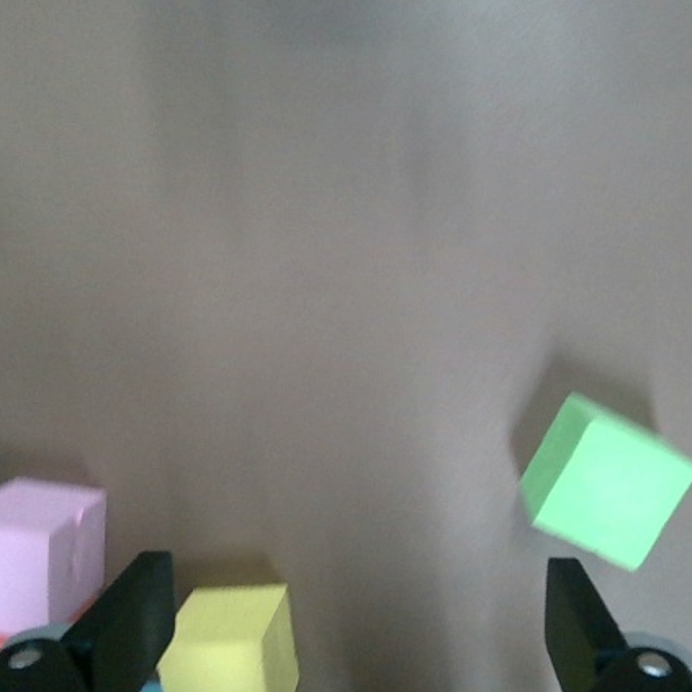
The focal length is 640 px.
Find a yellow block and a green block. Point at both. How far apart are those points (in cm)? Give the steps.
Yellow block: at (231, 661), depth ≈ 33.0 cm
Green block: at (611, 483), depth ≈ 30.7 cm
Difference across the image ≈ 21.5 cm
Depth difference = 33.0 - 30.7 = 2.3 cm
Distance = √(difference across the image² + depth difference²) = √(21.5² + 2.3²) = 21.6 cm
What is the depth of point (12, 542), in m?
0.327
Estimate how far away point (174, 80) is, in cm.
35.0
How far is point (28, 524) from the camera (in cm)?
33.1
